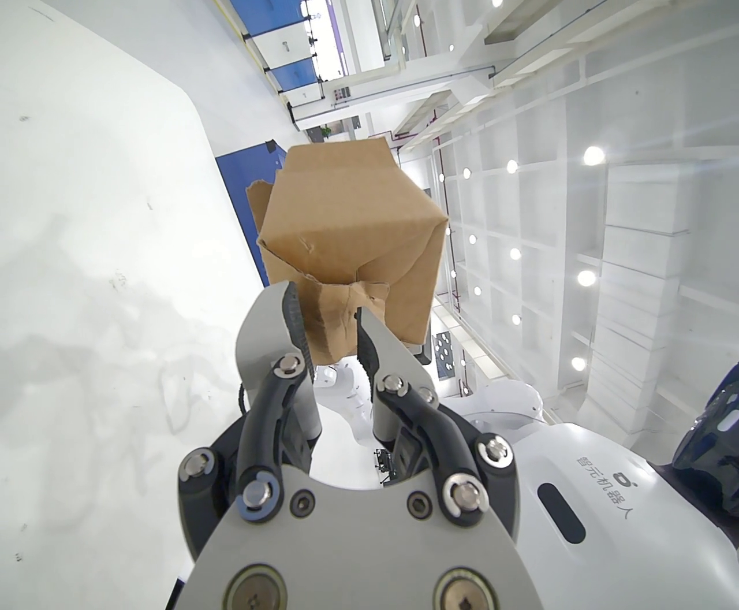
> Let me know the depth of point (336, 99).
507 centimeters
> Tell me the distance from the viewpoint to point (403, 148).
661 centimeters
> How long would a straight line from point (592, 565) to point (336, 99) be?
648 centimeters
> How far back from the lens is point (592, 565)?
24 centimeters
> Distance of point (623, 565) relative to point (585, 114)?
478 centimeters
